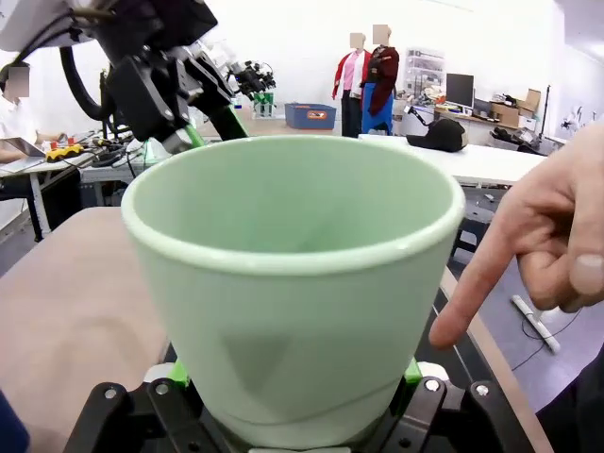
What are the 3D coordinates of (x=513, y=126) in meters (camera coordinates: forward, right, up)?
(3.365, 2.506, 1.293)

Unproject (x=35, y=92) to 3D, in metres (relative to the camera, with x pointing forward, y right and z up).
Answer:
(2.285, -2.537, 1.350)

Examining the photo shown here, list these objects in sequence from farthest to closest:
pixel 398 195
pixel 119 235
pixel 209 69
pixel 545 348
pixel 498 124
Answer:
pixel 498 124 > pixel 545 348 > pixel 119 235 > pixel 209 69 > pixel 398 195

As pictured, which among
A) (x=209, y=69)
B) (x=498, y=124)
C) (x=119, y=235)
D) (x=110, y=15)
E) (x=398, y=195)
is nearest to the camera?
(x=398, y=195)

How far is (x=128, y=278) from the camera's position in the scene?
14.16 inches

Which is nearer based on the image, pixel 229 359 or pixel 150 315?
pixel 229 359

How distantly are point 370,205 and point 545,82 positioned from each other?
16.679 feet

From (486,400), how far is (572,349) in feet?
6.36

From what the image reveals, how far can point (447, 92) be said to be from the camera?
342.9cm

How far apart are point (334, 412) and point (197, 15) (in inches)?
10.67

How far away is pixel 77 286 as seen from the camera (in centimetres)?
33.8

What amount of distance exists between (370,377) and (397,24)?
446.3 cm

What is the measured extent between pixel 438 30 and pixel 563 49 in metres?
1.90

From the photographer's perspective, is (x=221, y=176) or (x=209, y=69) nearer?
(x=221, y=176)

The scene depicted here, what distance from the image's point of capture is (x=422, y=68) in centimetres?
383.4

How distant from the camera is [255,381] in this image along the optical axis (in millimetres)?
69

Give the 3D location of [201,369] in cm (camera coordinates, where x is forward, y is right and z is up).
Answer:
(7.5, -2.4, -3.2)

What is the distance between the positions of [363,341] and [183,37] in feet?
0.87

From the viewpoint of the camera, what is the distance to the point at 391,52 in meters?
2.95

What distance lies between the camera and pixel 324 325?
0.06 meters

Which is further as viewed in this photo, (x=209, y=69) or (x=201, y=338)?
(x=209, y=69)

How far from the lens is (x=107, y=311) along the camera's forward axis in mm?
305

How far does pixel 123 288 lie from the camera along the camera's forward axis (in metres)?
0.34
